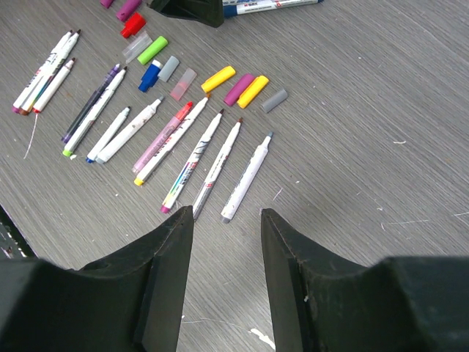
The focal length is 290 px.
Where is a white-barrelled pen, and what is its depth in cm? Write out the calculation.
Position in the image: (121, 117)
Opposite edges: (87, 162), (129, 106)
Span in pixels = sqrt((129 - 87)^2 + (162 - 106)^2) = 70 px
Physical span ≈ 8.4 cm
Distance from the camera = focal length * physical span / span in pixels = 290 * 8.4 / 70 = 34.8 cm
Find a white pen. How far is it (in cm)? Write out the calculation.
Position in the image: (235, 199)
Opposite edges: (223, 221), (271, 133)
Span in pixels = sqrt((271 - 223)^2 + (221 - 133)^2) = 100 px
Physical span ≈ 11.0 cm
Distance from the camera = focal length * physical span / span in pixels = 290 * 11.0 / 100 = 31.9 cm
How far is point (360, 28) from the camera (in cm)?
31.7
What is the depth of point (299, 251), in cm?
8.7
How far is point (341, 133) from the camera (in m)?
0.308
